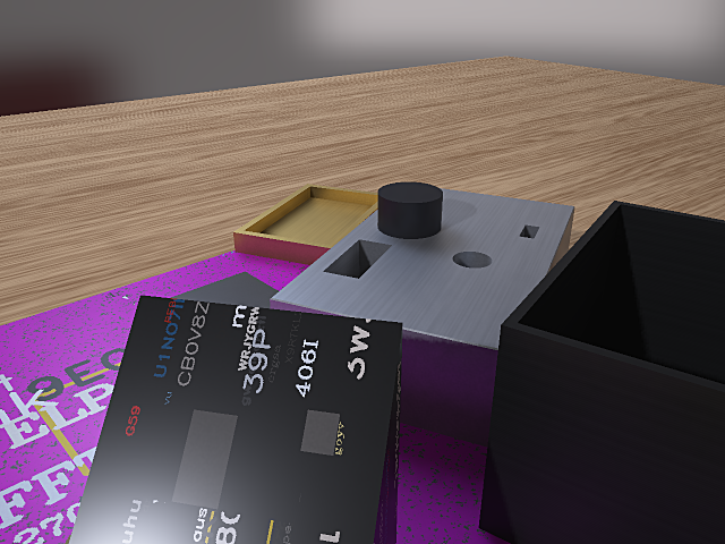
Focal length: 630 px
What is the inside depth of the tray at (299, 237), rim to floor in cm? 0.8
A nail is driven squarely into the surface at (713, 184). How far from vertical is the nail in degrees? 0
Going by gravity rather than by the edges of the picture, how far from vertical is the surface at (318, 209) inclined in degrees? 90
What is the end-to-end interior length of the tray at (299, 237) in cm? 8.7
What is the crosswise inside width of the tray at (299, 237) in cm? 5.4
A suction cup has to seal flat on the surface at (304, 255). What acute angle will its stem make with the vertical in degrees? 90
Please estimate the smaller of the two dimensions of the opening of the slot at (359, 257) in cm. 1.6
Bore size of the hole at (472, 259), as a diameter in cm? 1.6
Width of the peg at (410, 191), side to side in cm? 3.0
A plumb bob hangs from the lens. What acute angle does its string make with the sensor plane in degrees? 26
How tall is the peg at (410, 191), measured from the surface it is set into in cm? 1.7
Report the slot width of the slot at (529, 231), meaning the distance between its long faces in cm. 0.7
